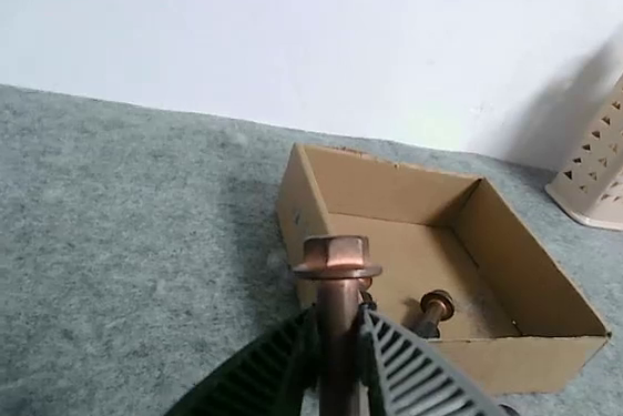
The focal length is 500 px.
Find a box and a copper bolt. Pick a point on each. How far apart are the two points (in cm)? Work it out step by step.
Box: pixel (407, 203), depth ≈ 37.2 cm
Copper bolt: pixel (336, 262), depth ≈ 10.9 cm
Gap in the image plane ≈ 5.4 cm
Depth gap = 37.2 - 10.9 = 26.3 cm
Straight-line distance = √(gap in the image plane² + depth gap²) = √(5.4² + 26.3²) = 26.8 cm
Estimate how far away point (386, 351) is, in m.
0.10
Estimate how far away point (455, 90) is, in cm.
48.2
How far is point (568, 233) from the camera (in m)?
0.48
